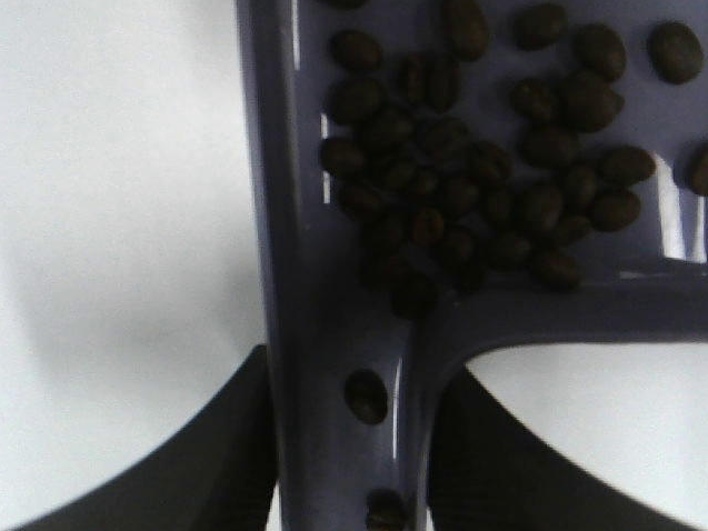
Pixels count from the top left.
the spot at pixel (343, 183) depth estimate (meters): 0.118
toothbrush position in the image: no toothbrush visible
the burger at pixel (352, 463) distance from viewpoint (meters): no burger in this image
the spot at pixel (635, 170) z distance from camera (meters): 0.111
